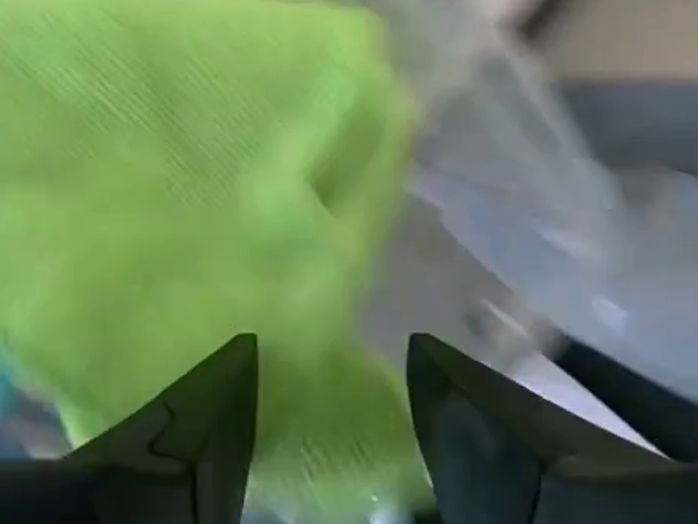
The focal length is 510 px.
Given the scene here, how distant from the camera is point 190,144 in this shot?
116mm

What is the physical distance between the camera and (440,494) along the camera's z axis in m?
0.09

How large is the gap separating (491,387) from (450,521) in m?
0.02

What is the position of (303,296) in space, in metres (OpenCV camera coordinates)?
(-0.011, 0.008, 0.117)

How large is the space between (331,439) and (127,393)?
0.05 metres

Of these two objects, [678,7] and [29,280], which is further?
[678,7]

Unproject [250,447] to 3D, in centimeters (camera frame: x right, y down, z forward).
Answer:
(-1.8, 3.3, 9.0)

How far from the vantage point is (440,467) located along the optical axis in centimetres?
8.8

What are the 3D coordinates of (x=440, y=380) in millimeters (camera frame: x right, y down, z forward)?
(15, 20, 87)

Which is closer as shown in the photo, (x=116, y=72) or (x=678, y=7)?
(x=116, y=72)

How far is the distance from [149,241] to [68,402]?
4.0 centimetres

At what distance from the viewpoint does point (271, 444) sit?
0.371ft

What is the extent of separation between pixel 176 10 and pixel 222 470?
100 millimetres

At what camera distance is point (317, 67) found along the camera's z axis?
12.0 centimetres

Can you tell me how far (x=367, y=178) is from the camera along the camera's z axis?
0.12 m

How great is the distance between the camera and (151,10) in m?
0.11

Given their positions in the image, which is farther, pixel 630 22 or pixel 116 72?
pixel 630 22

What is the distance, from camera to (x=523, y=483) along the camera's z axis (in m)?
0.07

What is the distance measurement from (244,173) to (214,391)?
0.196 feet

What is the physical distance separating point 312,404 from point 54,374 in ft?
0.19

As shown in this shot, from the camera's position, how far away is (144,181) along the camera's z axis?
11.5 centimetres

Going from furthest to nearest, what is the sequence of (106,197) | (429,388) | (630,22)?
(630,22) > (106,197) > (429,388)

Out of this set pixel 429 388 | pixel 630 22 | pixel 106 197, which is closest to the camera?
pixel 429 388
